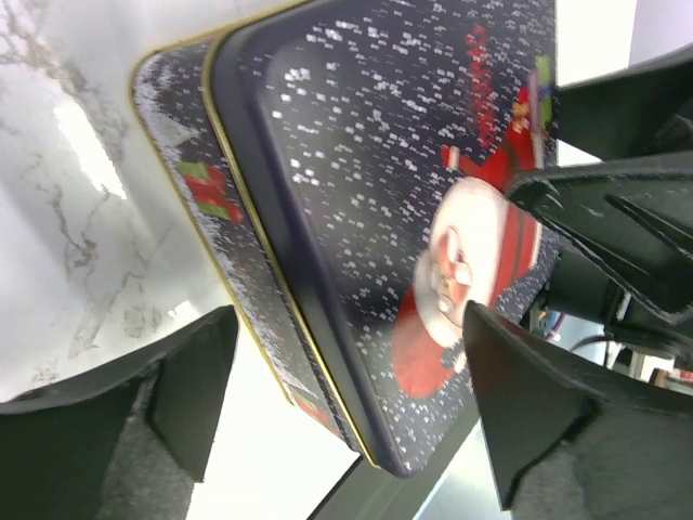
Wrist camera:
### Depth comparison between the spot at pixel (x=379, y=80) and the spot at pixel (x=291, y=400): which is farther?
(A) the spot at pixel (x=291, y=400) (B) the spot at pixel (x=379, y=80)
A

### Which sits closer to the camera, the spot at pixel (x=672, y=90) or the spot at pixel (x=310, y=306), in this frame?
(A) the spot at pixel (x=672, y=90) (B) the spot at pixel (x=310, y=306)
B

### Can you tell how far the spot at pixel (x=16, y=316) is from the camera?
(A) 4.7 inches (B) 12.5 inches (C) 7.7 inches (D) 20.4 inches
A

### What is the depth value of the spot at pixel (x=489, y=423)?
(A) 4.8 inches (B) 2.4 inches
A

### What's the camera depth reading for the spot at pixel (x=264, y=377)?
(A) 2.6 inches (B) 7.6 inches (C) 4.5 inches
B

